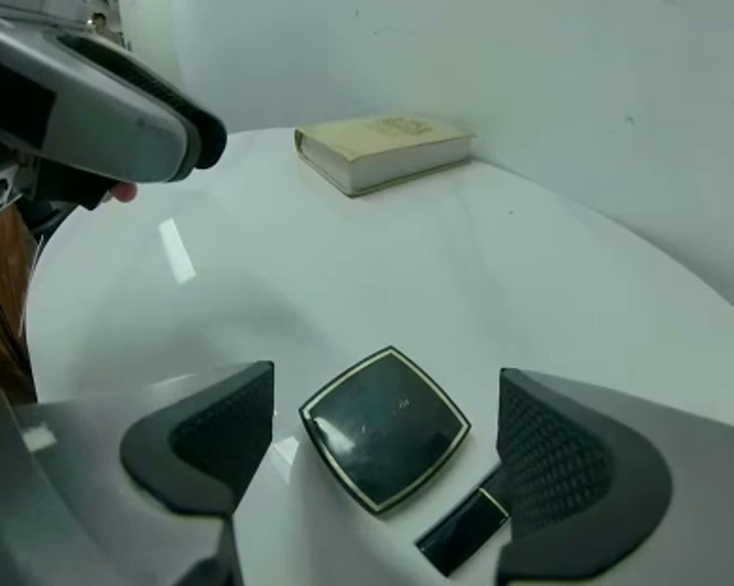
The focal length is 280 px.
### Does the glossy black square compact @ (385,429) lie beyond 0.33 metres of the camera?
Nope.

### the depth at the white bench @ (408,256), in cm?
25 centimetres.

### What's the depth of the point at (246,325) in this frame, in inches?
8 inches.

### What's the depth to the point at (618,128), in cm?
22 centimetres.

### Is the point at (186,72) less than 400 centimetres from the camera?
Yep.

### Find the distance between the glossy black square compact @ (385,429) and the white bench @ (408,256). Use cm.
15 centimetres.

